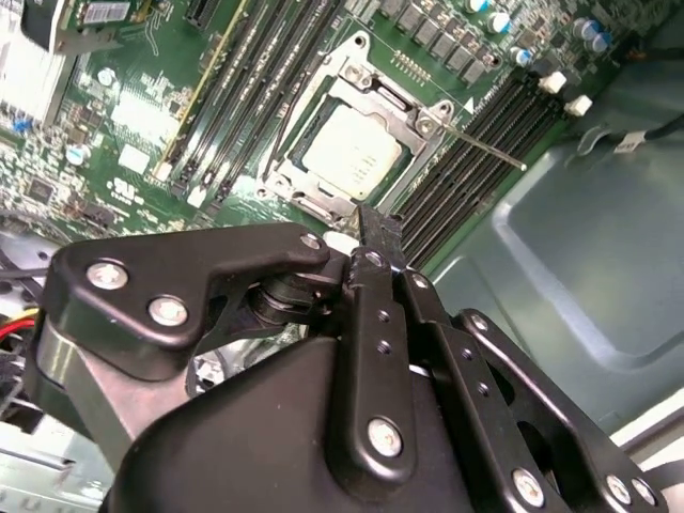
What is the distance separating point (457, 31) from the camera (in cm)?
20.2

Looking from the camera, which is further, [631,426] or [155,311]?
[631,426]

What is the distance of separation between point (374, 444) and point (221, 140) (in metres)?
0.193

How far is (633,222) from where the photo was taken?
0.176m

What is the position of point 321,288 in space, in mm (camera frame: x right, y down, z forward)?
(-5, 9, 113)

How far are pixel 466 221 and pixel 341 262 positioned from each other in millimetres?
153

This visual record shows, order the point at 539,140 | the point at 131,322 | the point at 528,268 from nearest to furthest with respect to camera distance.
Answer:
the point at 131,322 → the point at 528,268 → the point at 539,140

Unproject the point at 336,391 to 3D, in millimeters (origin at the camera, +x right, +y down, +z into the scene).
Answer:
(-1, 24, 74)

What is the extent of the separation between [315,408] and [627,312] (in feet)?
0.472

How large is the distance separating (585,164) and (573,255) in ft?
0.178

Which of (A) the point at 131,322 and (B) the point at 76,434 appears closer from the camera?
(A) the point at 131,322

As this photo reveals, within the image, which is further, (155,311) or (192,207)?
(192,207)

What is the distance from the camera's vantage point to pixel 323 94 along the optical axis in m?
0.212

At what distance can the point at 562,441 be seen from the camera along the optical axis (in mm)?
92

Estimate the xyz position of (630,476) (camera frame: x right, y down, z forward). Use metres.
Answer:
(0.059, 0.045, 0.085)

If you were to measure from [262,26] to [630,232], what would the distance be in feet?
0.610

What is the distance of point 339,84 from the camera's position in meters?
0.206

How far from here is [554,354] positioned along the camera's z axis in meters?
0.174

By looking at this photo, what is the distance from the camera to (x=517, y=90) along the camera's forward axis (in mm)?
217

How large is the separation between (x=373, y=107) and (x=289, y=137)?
0.046m

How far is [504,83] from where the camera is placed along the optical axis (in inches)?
8.47

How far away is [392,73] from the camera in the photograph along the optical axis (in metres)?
0.211

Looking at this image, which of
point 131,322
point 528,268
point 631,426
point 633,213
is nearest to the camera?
point 131,322
